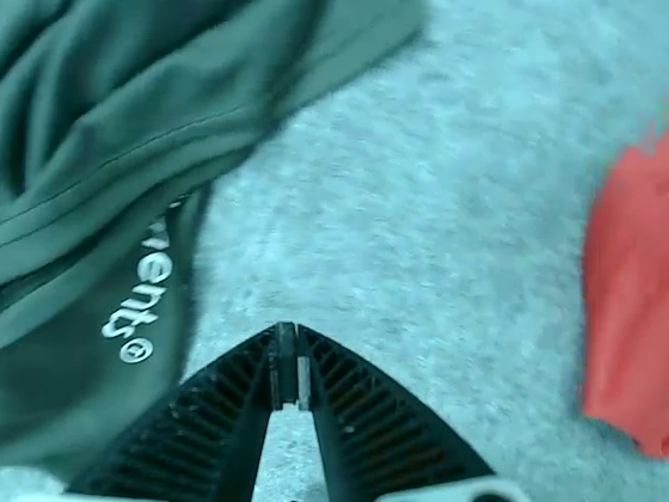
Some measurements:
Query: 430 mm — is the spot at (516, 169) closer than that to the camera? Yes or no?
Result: Yes
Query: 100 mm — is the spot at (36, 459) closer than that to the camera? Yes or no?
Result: No
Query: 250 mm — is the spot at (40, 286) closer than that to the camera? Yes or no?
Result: Yes
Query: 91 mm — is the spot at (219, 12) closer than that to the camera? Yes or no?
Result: No
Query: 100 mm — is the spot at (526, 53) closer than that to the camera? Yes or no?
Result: No
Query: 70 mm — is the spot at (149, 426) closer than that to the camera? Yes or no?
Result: No
